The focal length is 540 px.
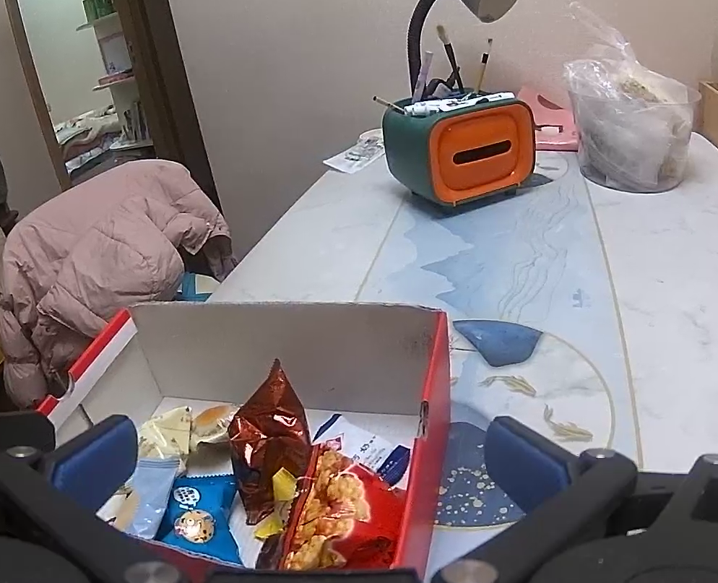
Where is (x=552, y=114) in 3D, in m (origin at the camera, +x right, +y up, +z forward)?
(0.422, 0.378, 1.065)

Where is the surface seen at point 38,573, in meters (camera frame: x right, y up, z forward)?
(-0.037, -0.034, 0.049)

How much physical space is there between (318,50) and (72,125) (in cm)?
330.2

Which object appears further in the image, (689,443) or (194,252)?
(194,252)

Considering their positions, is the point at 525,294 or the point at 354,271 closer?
the point at 525,294

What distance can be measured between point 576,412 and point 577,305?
157 mm

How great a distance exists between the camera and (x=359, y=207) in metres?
0.82

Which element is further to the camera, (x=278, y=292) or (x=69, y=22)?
(x=69, y=22)

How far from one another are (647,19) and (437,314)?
985 mm

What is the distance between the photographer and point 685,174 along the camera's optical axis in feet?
2.58

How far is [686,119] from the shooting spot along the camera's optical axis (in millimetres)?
699

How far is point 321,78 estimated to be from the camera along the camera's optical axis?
3.993 ft

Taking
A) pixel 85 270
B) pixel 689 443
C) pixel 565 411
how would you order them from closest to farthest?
pixel 689 443, pixel 565 411, pixel 85 270

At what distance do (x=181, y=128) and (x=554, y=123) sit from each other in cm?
229.9

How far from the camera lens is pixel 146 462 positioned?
0.36 meters

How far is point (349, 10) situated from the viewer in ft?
3.64

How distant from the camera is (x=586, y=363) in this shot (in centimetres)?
46.4

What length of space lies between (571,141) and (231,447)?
853 mm

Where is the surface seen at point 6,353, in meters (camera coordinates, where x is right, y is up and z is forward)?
(-0.771, -0.137, 0.994)

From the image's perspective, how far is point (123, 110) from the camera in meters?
3.06

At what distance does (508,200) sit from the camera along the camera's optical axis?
0.78 metres

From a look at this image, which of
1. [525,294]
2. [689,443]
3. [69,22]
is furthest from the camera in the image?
[69,22]

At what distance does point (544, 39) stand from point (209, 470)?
3.491ft
